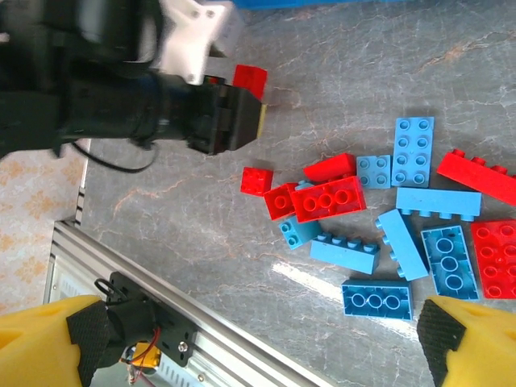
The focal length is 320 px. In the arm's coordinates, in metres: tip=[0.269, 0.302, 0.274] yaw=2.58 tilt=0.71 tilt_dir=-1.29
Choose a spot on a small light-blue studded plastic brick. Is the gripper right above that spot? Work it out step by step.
Small light-blue studded plastic brick: pixel (414, 132)
Spot straight below the gripper: (396, 228)
Offset right in the picture: about 0.014 m
Offset up in the picture: about 0.087 m
Picture right, in the arm's axes = (cos(yaw), sin(yaw)) = (cos(2.58), sin(2.58)) = (-0.846, 0.533)
Picture up, in the arm's axes = (-sin(yaw), cos(yaw)) = (-0.533, -0.846)
Move = offset right * picture right + offset up * picture up = 0.014 * (-0.846, 0.533) + 0.087 * (-0.533, -0.846) = (-0.058, -0.066) m
New position = tip + move = (0.269, 0.302) + (-0.058, -0.066) = (0.211, 0.236) m
Distance to move = sqrt((-0.058)^2 + (-0.066)^2) = 0.088 m
Lined up (within 0.02 m)? 0.088 >= 0.02, so no
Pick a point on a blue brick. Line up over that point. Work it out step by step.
Blue brick: pixel (368, 298)
Spot straight below the gripper: (396, 228)
Offset right in the picture: about -0.027 m
Offset up in the picture: about -0.072 m
Picture right, in the arm's axes = (cos(yaw), sin(yaw)) = (cos(2.58), sin(2.58)) = (-0.846, 0.533)
Picture up, in the arm's axes = (-sin(yaw), cos(yaw)) = (-0.533, -0.846)
Move = offset right * picture right + offset up * picture up = -0.027 * (-0.846, 0.533) + (-0.072) * (-0.533, -0.846) = (0.061, 0.047) m
New position = tip + move = (0.269, 0.302) + (0.061, 0.047) = (0.330, 0.349) m
Distance to move = sqrt(0.061^2 + 0.047^2) = 0.077 m
Lined up before moving (within 0.02 m)? 0.077 >= 0.02, so no
